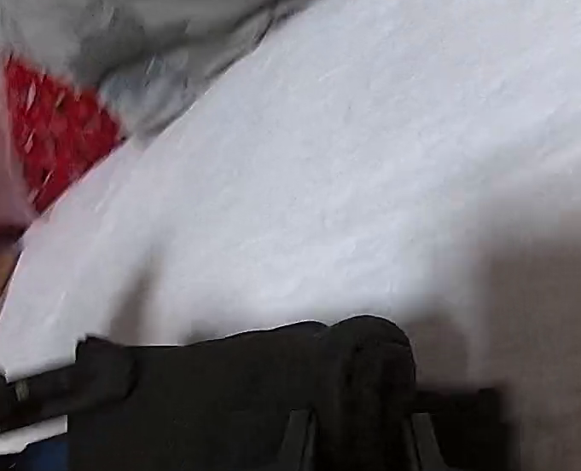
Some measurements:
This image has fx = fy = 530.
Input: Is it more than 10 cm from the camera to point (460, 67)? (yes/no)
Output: Yes.
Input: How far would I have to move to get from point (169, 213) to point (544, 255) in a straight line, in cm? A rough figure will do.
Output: Close to 28 cm.
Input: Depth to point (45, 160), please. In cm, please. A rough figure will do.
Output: It's about 73 cm away.
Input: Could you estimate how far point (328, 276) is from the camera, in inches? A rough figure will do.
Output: 9 in or so.
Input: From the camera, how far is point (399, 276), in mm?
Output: Close to 198 mm.
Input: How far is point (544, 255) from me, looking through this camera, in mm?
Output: Its depth is about 157 mm.
